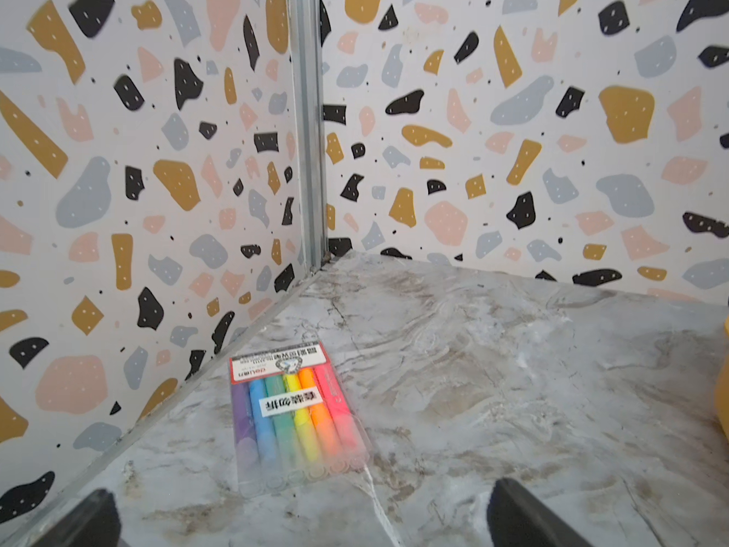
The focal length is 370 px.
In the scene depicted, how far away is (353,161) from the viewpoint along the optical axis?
1.832 feet

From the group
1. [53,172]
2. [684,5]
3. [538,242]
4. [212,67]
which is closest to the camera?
[53,172]

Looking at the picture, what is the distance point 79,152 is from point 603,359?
1.585 feet

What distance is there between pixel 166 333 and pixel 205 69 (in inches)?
10.32

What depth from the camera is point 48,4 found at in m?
0.231

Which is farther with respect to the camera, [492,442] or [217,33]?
[217,33]

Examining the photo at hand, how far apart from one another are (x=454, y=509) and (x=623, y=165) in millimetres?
398

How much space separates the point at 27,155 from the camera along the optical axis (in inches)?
8.96

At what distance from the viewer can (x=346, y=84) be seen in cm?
52.1

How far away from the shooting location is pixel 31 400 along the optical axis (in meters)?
0.240

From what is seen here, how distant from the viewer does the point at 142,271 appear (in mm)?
327

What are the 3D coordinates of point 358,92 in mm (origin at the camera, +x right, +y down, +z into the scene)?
(-14, -227, 521)

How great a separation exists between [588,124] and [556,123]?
2.9 cm

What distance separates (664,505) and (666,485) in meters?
0.017

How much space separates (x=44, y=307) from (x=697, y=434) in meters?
0.494

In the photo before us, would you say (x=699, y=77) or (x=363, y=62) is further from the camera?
(x=363, y=62)

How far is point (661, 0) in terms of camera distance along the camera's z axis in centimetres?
41.2

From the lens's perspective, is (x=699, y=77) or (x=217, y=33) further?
(x=699, y=77)

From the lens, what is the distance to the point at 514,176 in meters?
0.500

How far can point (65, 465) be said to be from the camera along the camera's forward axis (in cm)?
26.7

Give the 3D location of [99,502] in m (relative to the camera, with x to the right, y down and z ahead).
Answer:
(-0.063, 0.051, 0.074)

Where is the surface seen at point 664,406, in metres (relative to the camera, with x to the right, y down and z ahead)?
(0.227, 0.098, 0.329)

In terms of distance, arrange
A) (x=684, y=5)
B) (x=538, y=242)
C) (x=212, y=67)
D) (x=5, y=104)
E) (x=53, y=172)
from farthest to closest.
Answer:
1. (x=538, y=242)
2. (x=684, y=5)
3. (x=212, y=67)
4. (x=53, y=172)
5. (x=5, y=104)
